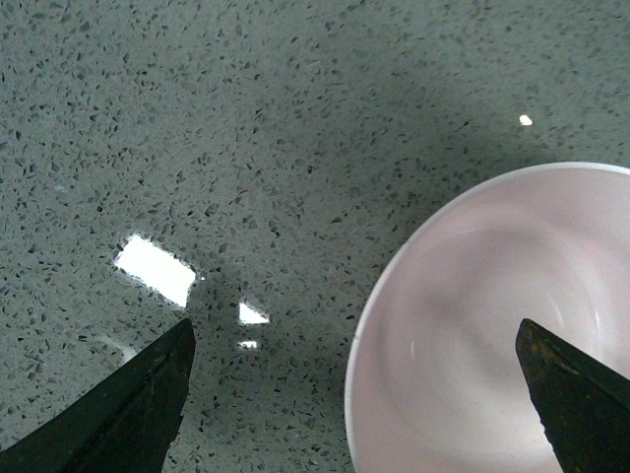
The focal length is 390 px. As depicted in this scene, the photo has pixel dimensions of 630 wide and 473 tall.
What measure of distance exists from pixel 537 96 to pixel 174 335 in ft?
0.457

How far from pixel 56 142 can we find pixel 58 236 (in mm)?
31

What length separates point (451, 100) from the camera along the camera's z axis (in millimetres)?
134

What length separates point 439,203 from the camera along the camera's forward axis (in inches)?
5.25

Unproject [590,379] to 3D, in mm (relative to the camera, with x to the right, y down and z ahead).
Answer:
(54, 27, 76)

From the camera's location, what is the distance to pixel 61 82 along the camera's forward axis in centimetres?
12.9

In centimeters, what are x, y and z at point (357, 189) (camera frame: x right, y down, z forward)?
(1.4, -1.7, 13.3)

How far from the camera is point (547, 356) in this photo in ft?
0.285

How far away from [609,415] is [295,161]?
104 mm

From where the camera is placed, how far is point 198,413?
0.132 m

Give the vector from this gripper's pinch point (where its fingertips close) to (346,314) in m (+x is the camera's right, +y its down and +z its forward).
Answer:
(0.003, 0.002, 0.033)

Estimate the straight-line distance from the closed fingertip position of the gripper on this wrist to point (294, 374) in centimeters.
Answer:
4.2

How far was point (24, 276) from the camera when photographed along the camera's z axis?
12.9 cm

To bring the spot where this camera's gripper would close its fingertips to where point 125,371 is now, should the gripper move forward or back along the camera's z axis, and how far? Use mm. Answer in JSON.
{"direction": "back", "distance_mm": 22}

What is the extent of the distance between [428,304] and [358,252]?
0.098 ft

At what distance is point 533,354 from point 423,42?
10.5cm

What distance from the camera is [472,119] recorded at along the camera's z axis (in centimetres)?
13.5

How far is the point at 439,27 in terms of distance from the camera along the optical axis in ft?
0.440

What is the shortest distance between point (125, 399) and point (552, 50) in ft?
0.540

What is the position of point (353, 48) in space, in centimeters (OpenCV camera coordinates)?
(1.3, -6.5, 13.3)

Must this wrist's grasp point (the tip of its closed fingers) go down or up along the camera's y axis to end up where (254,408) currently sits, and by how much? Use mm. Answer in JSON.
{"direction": "down", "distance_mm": 34}

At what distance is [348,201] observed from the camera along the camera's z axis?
13.3 centimetres
